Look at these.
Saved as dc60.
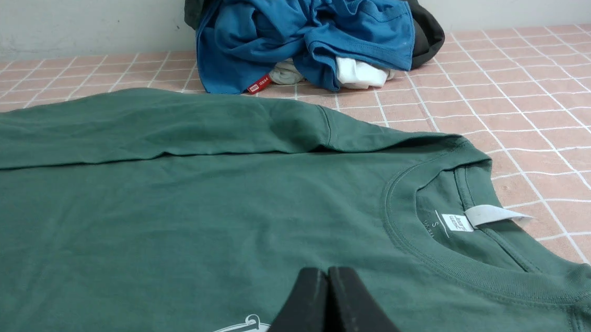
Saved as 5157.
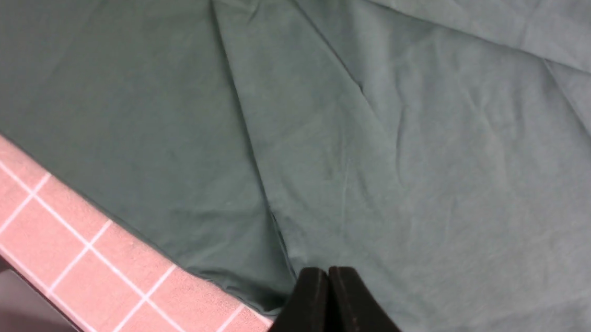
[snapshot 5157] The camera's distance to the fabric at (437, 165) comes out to 28.4 centimeters.
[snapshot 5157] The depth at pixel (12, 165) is 30.8 centimeters.
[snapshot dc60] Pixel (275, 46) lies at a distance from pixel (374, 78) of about 12.2 centimeters.
